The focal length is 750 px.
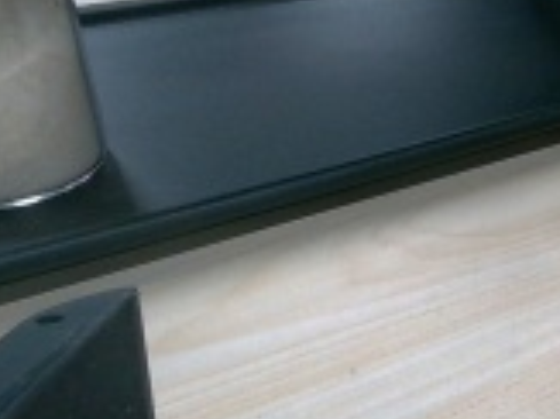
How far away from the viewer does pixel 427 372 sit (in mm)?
167

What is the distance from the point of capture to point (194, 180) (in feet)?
0.796

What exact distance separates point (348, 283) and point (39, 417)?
0.133 m

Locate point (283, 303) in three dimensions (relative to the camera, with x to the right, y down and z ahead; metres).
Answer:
(0.002, 0.024, 0.194)

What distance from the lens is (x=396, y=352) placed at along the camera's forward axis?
17.4 cm

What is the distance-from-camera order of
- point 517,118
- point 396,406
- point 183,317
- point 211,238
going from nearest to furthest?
point 396,406 < point 183,317 < point 211,238 < point 517,118

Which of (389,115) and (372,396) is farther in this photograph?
(389,115)

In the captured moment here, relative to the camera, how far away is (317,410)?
161mm

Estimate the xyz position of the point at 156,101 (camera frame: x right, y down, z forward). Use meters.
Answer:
(-0.044, -0.040, 0.296)

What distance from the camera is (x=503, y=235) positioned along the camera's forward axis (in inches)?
8.50

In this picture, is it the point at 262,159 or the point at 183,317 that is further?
the point at 262,159

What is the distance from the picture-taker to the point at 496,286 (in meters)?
0.194

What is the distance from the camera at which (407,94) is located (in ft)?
0.942

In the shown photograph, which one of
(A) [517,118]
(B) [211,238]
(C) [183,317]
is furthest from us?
(A) [517,118]

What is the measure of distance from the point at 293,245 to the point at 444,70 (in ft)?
0.430

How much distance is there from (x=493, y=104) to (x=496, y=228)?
7.4 cm

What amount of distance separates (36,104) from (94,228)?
4.1 cm

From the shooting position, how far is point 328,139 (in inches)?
10.20

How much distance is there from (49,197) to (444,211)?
11.8 cm

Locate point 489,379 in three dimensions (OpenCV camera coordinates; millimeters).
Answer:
(48, 39, 164)

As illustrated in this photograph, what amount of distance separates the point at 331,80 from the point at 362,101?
2.5 centimetres

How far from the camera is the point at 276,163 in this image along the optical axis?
24.7cm

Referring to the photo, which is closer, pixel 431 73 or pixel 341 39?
pixel 431 73
